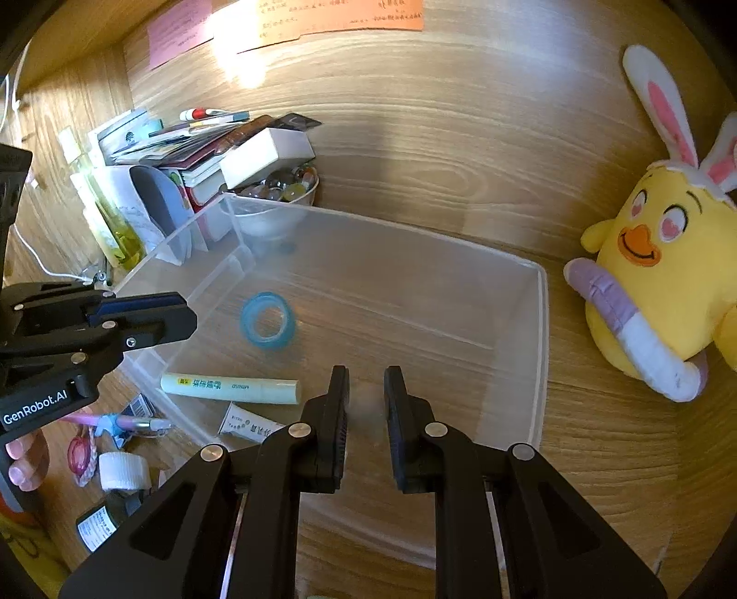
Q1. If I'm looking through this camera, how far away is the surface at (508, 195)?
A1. Approx. 0.241 metres.

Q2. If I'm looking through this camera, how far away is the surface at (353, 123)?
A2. Approx. 0.244 metres.

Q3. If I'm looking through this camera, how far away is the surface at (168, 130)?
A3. Approx. 0.236 metres.

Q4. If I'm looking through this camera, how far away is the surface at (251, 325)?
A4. Approx. 0.216 metres.

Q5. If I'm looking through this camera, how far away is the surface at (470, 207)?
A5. Approx. 0.268 metres.

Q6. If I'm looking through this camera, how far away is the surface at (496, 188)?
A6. Approx. 0.242 metres.

